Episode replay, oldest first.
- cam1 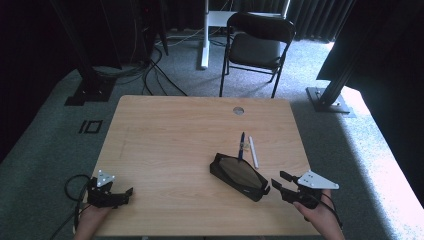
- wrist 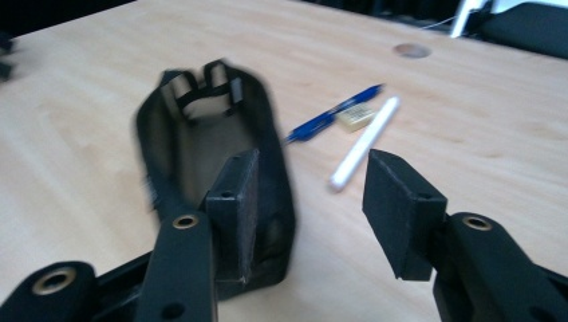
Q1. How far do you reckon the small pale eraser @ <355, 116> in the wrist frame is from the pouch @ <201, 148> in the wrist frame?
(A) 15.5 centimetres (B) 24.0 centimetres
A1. (A) 15.5 centimetres

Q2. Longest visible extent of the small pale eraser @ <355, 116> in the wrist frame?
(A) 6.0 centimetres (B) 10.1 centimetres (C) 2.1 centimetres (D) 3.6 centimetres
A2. (D) 3.6 centimetres

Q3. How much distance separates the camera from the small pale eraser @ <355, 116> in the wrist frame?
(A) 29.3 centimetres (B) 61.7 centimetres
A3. (A) 29.3 centimetres

